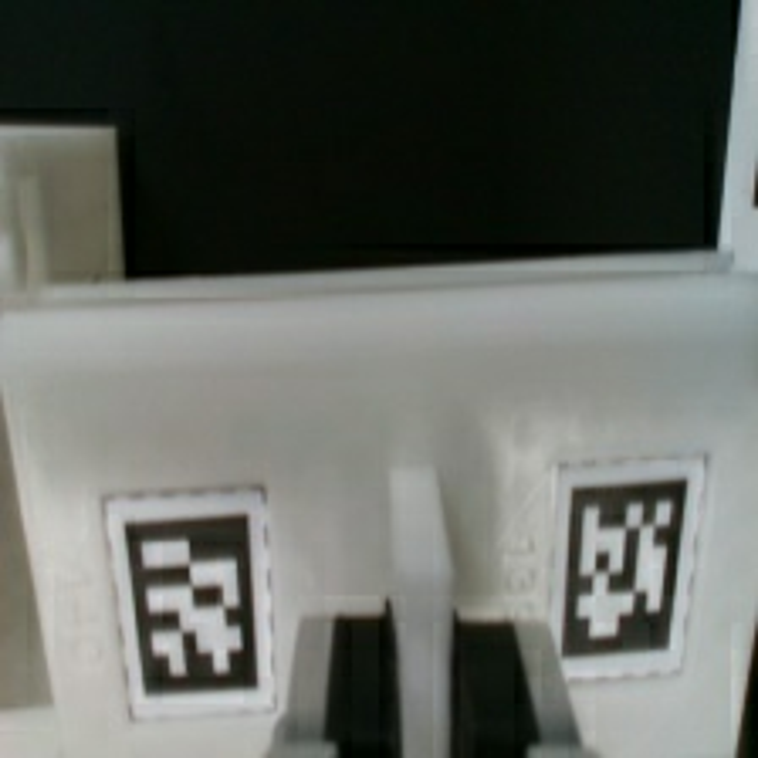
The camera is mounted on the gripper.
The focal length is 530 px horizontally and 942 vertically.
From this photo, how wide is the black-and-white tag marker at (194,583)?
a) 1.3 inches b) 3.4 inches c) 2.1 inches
a) 1.3 inches
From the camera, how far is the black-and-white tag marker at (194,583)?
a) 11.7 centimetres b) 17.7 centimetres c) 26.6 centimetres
a) 11.7 centimetres
